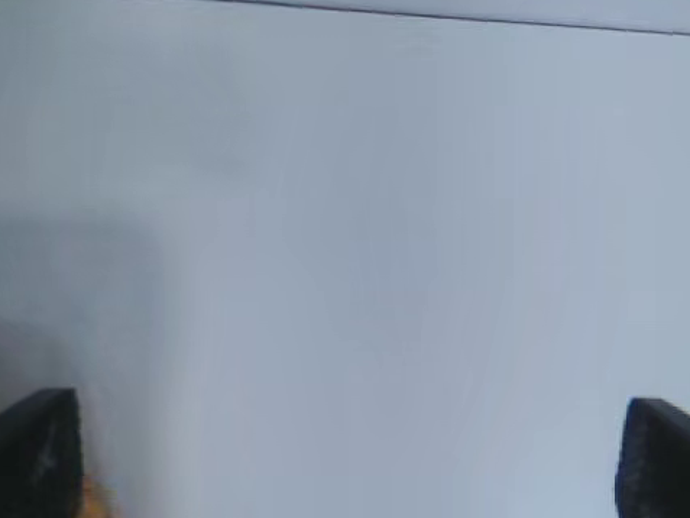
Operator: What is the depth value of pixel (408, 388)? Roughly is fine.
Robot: about 13 in
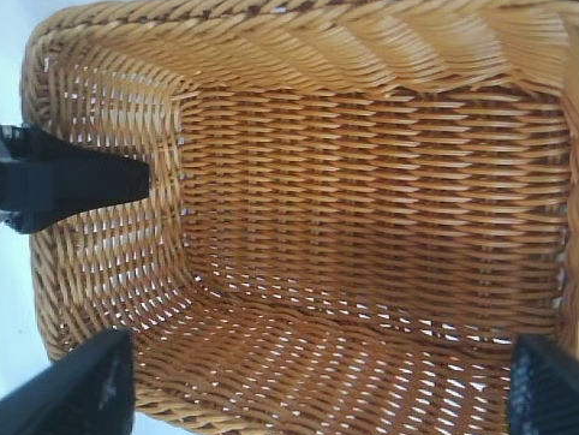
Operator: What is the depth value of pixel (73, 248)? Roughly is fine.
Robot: about 12 in
